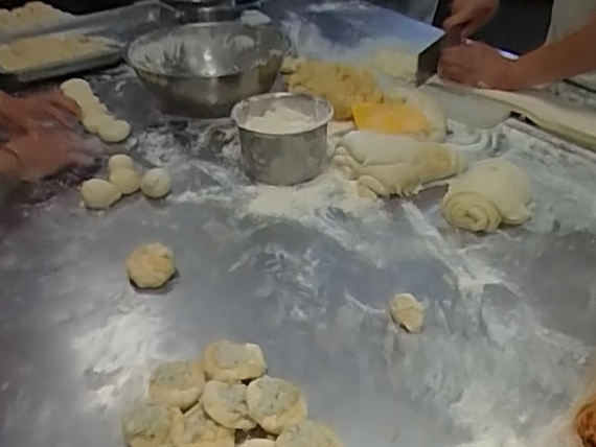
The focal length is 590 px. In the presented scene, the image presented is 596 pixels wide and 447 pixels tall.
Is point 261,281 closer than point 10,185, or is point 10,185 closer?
point 261,281

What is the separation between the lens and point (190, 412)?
0.524m

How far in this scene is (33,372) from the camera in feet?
1.983

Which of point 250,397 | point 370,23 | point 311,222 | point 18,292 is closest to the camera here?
point 250,397

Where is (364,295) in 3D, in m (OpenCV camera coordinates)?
(0.078, 0.084, 0.692)

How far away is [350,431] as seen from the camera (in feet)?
1.802

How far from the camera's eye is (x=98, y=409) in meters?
0.555

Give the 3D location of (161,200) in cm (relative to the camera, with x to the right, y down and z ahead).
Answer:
(-20.0, -3.5, 86.5)

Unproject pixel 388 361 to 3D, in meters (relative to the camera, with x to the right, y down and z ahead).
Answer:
(0.094, 0.143, 0.610)

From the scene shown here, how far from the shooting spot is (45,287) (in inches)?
28.08

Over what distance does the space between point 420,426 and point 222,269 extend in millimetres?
321

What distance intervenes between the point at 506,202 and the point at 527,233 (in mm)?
67

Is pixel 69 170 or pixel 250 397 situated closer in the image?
pixel 250 397

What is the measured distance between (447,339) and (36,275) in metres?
0.500

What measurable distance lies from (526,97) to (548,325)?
583 mm

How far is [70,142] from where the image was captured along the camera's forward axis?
953mm

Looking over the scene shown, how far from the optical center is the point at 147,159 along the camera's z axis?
3.191 feet

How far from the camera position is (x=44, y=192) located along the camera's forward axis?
0.907 meters

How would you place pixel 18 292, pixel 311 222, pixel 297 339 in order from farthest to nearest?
pixel 311 222
pixel 18 292
pixel 297 339

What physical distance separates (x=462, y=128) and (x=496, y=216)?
316 millimetres

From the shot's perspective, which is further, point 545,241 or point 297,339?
point 545,241

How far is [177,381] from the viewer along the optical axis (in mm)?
566

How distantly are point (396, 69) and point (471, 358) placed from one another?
28.71 inches
